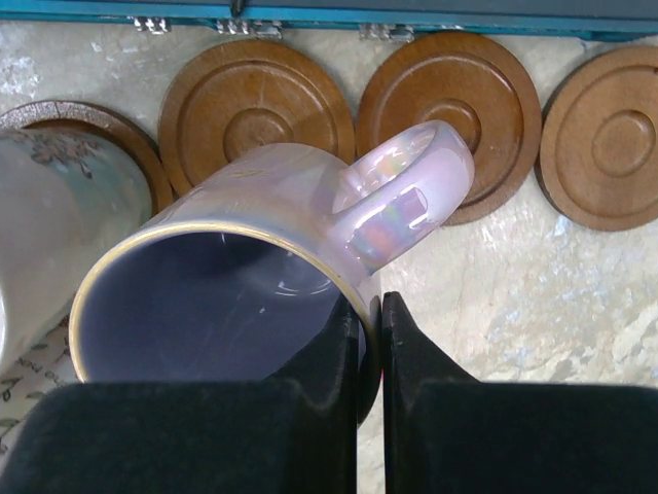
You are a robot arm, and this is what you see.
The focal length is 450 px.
<question>How long would a straight line from pixel 594,341 to pixel 635,43 be? Use millimetres. Number only.</question>
<answer>197</answer>
<question>How long would a straight line from pixel 296,46 to pixel 63,211 be? Use millimetres. Number only.</question>
<answer>146</answer>
<question>How long would a straight line from pixel 192,179 to pixel 303,198 be? Use millimetres. Number only.</question>
<answer>151</answer>
<question>Judging by depth only, is pixel 207,281 nearer to the viewer than pixel 303,198?</question>
<answer>no</answer>
<question>Taking 500 mm as the threshold, is pixel 635,43 beyond it from the camera?</question>
<answer>no</answer>
<question>Please tell me the depth of pixel 296,46 as seen from the camera. Use millimetres. Number only.</question>
<answer>250</answer>
<question>From where this photo was taken, how far away is pixel 63,211? Use millimetres. Number only.</question>
<answer>177</answer>
